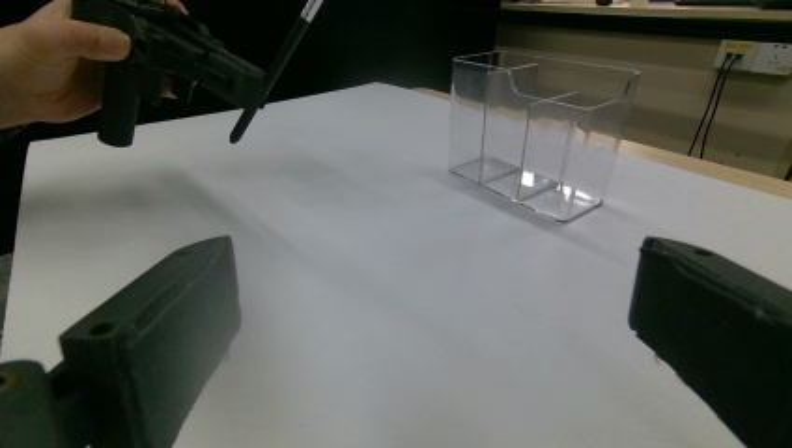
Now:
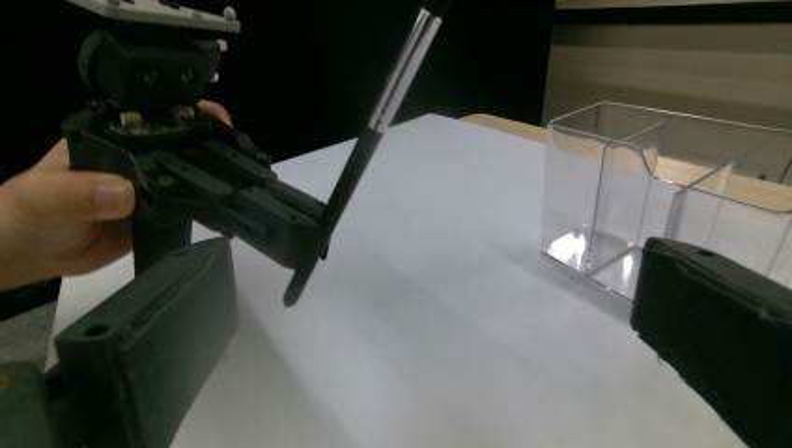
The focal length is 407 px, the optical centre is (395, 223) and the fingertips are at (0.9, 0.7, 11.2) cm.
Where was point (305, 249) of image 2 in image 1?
[252, 94]
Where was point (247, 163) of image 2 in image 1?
[208, 42]
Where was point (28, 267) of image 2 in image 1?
[12, 104]
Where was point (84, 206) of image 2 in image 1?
[92, 45]
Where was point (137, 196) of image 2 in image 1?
[132, 46]
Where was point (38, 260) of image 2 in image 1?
[22, 97]
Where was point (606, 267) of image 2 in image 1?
[495, 180]
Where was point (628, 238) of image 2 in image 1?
[514, 163]
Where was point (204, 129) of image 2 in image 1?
[173, 14]
